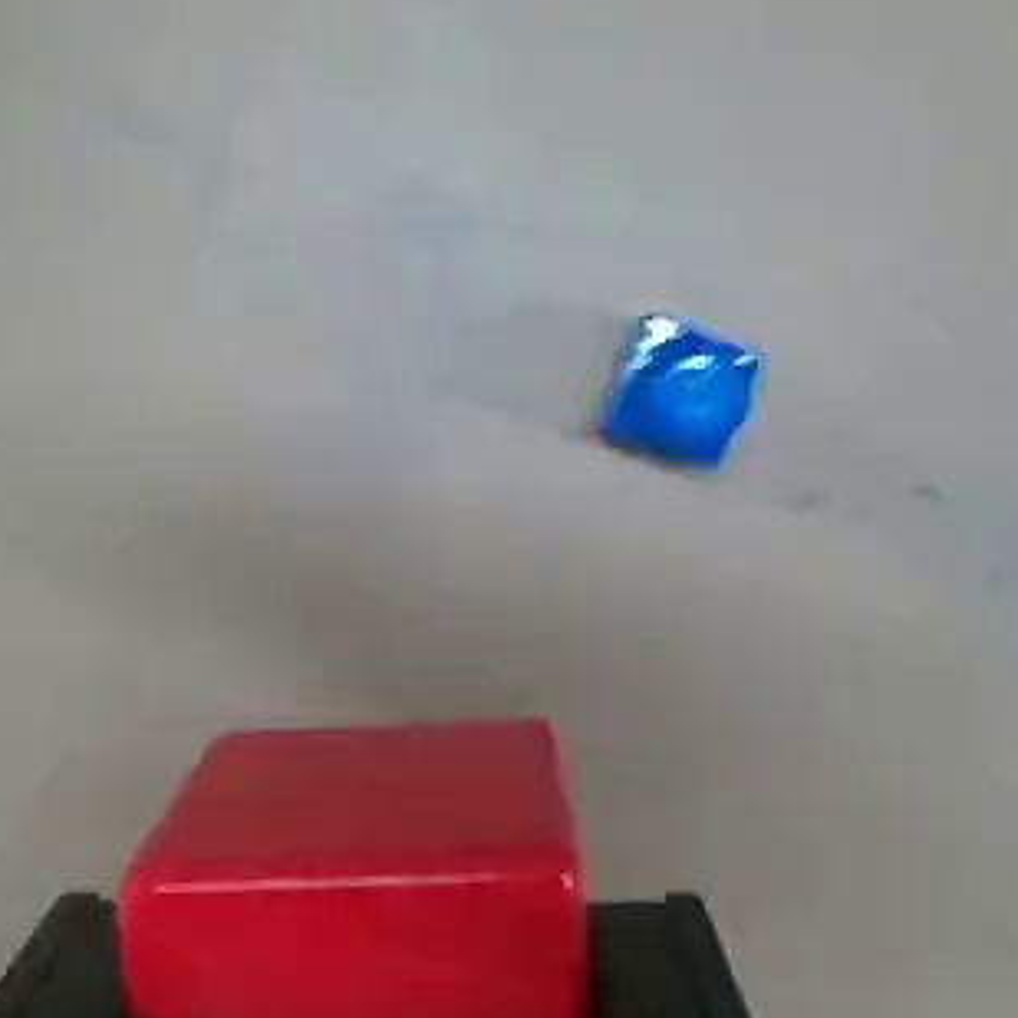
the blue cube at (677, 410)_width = 3.2 centimeters.
